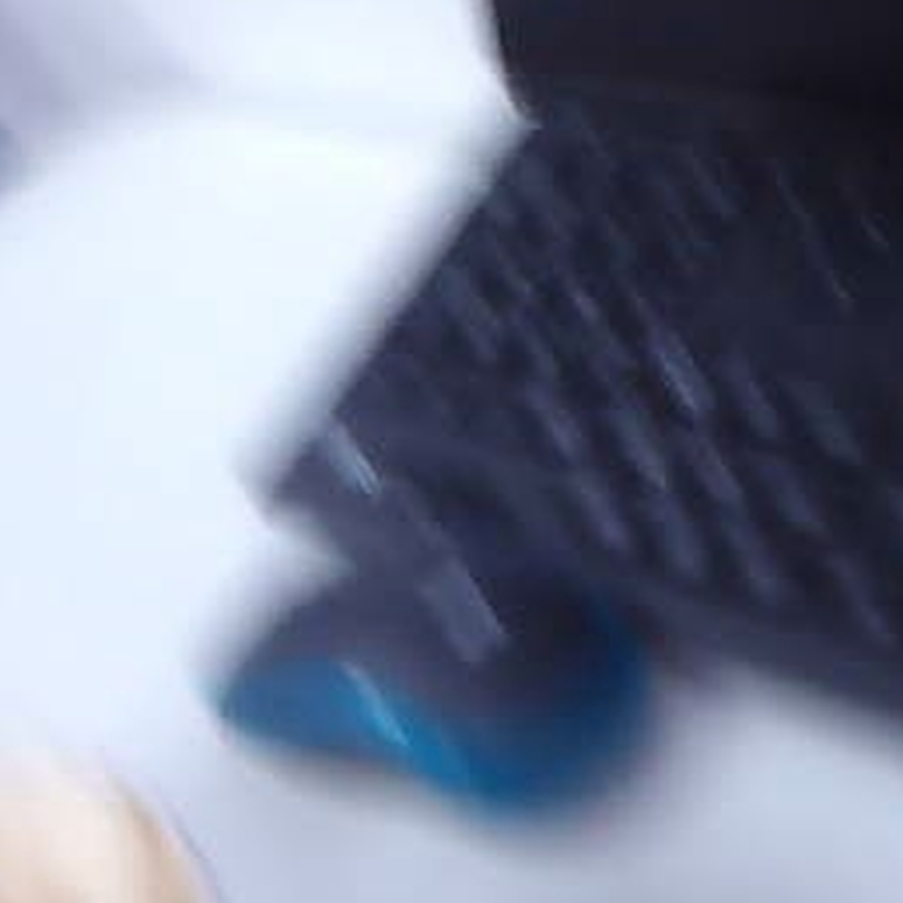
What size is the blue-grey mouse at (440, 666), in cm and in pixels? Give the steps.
Actual span ≈ 7.8 cm
Edge pixels: (281, 617), (638, 729)
Apparent span = √((638 - 281)² + (729 - 617)²) = 374 px
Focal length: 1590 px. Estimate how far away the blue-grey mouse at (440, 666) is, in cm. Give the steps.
Depth = focal length × actual span / apparent span = 1590 × 7.8 / 374 = 33.2 cm
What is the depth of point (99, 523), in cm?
41.8
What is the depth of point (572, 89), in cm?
39.2
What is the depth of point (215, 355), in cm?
47.5
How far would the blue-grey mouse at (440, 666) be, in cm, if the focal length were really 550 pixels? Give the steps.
Depth = focal length × actual span / apparent span = 550 × 7.8 / 374 = 11.5 cm
